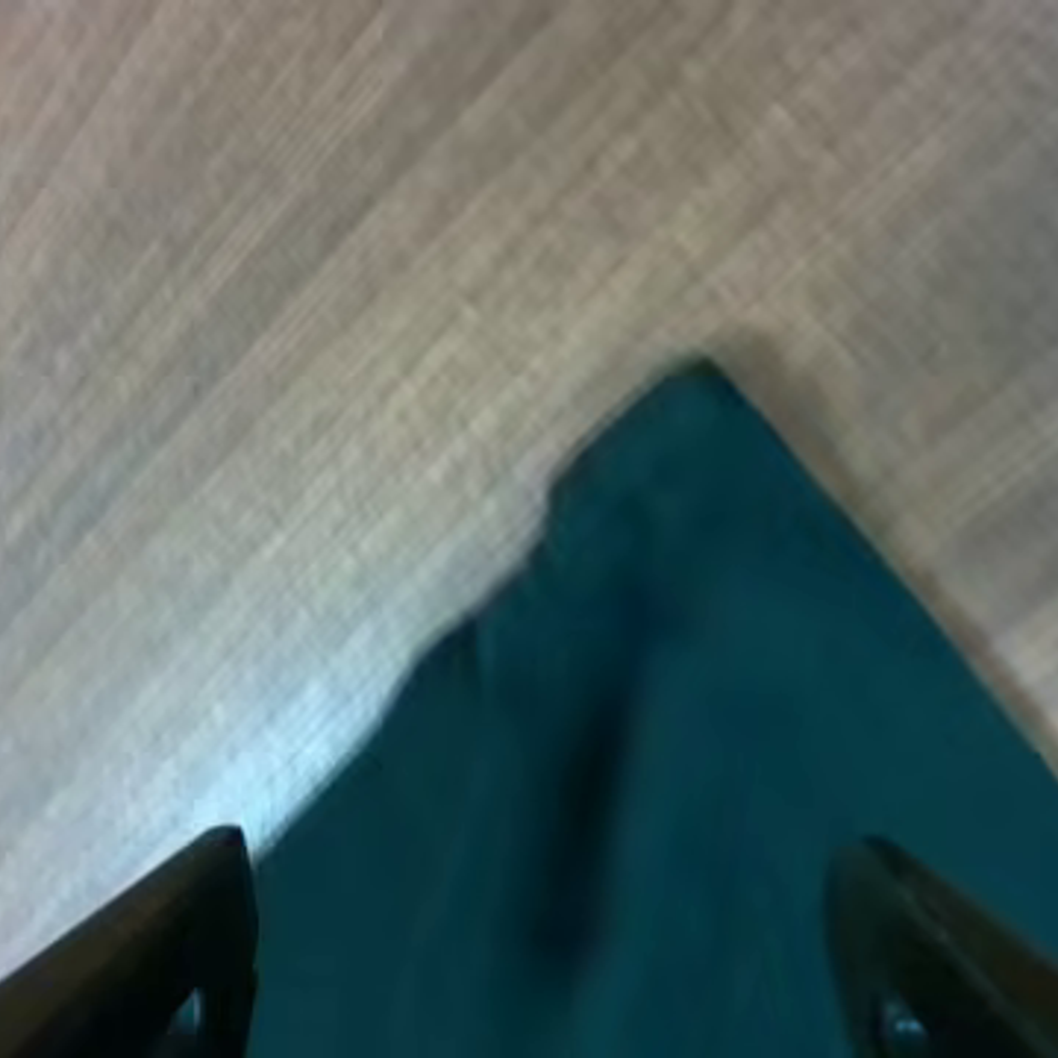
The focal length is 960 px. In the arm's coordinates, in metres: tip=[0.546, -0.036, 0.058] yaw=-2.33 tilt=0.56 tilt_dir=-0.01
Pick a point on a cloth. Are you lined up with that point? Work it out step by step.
Cloth: at (703, 706)
Going straight down, the gripper lands at: (721, 728)
Gap right in the image ≈ -0.003 m
Gap up in the image ≈ 0.004 m
Image right, in the arm's axes = (cos(yaw), sin(yaw)) = (cos(-2.33), sin(-2.33)) = (-0.688, -0.725)
Image up, in the arm's axes = (-sin(yaw), cos(yaw)) = (0.725, -0.688)
Move = gap right · image right + gap up · image up = -0.003 · (-0.688, -0.725) + 0.004 · (0.725, -0.688) = (0.005, -0.001) m
Target = tip + move = (0.546, -0.036) + (0.005, -0.001) = (0.551, -0.037) m
Length of the move = √(0.005² + (-0.001)²) = 0.005 m
Lined up (within 0.02 m)? 0.005 < 0.02, so yes
